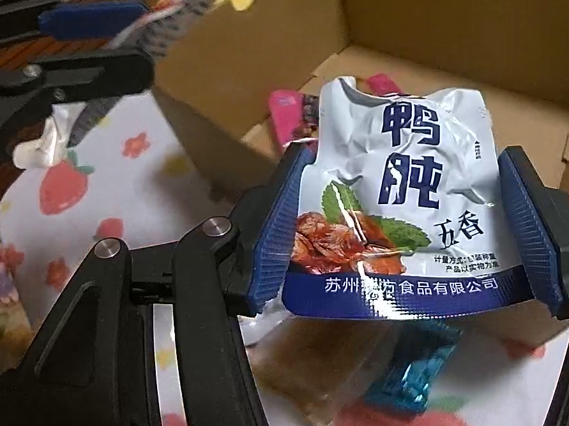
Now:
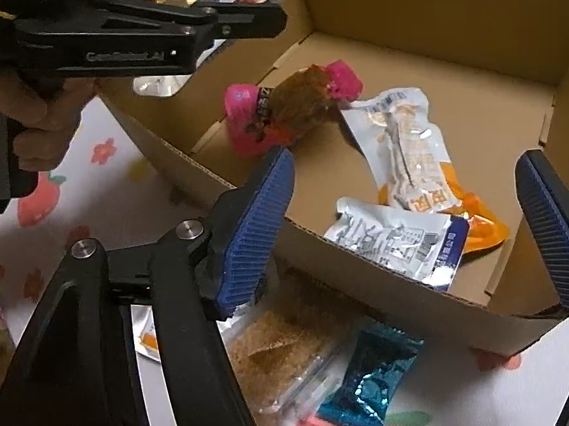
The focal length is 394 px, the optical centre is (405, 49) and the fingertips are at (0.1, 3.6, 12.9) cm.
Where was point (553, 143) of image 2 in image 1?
out of view
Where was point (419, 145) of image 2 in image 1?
[452, 155]
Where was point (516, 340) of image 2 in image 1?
[541, 332]
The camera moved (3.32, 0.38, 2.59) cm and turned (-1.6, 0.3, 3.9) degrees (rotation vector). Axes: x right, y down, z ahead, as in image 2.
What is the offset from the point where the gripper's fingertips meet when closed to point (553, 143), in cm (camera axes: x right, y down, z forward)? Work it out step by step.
Same point in image 1: out of view, so can't triangulate
Estimated depth ≈ 24.5 cm
Right of the camera ≈ 9.9 cm
Down from the camera ≈ 6.3 cm
Offset = (right, down, depth) - fingertips = (9.9, 6.3, 24.5) - (0.1, 3.6, 12.9) = (9.8, 2.7, 11.6) cm
Would the fingertips close on that exact spot? no
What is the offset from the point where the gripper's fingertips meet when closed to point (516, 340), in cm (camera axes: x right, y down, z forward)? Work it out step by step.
Same point in image 1: (541, 332)
Lens distortion: too large to triangulate
Estimated depth ≈ 11.4 cm
Right of the camera ≈ 4.2 cm
Down from the camera ≈ 11.0 cm
Offset = (right, down, depth) - fingertips = (4.2, 11.0, 11.4) - (0.1, 3.6, 12.9) = (4.1, 7.4, -1.5) cm
Would the fingertips close on that exact spot? no
